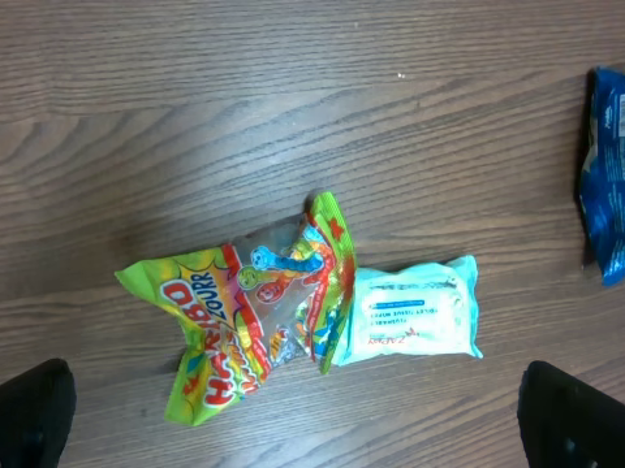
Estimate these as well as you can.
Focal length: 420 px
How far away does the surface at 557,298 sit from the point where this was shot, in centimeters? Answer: Maybe 40.7 centimeters.
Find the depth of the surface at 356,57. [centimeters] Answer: Estimated at 33.3 centimeters.
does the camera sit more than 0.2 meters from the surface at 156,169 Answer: Yes.
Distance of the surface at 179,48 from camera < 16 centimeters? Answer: No.
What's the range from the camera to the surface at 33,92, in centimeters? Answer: Looks like 28.1 centimeters.
